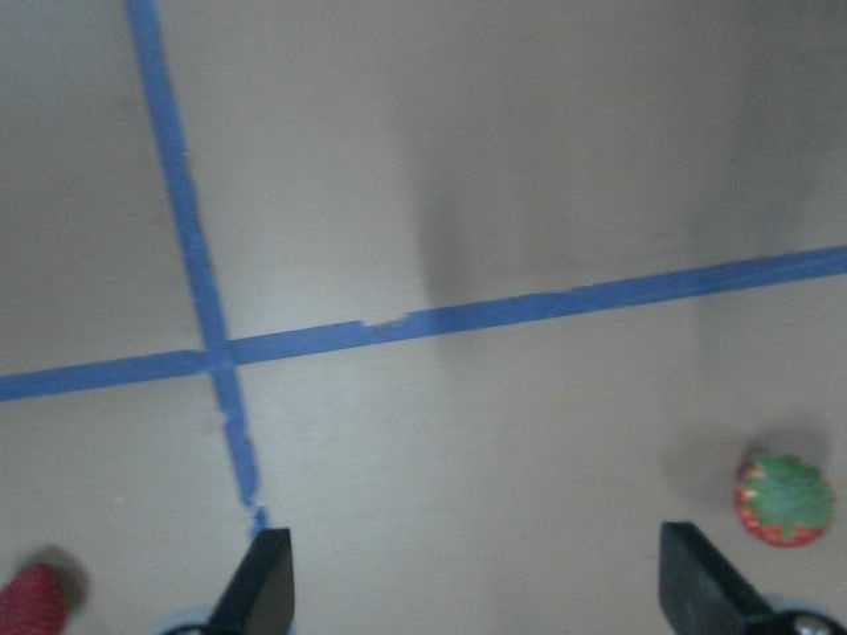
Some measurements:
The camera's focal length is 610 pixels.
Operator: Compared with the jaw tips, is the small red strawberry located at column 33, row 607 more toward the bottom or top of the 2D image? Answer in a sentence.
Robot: The small red strawberry located at column 33, row 607 is closer to the bottom edge than the jaw tips.
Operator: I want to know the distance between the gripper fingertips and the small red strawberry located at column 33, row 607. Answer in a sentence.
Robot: Right now, the small red strawberry located at column 33, row 607 is 186 mm from the gripper tips.
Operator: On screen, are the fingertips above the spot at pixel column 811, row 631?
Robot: Yes.
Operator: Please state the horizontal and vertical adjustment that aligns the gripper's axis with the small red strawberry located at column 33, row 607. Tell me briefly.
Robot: It's 163 mm to the left and 60 mm down.
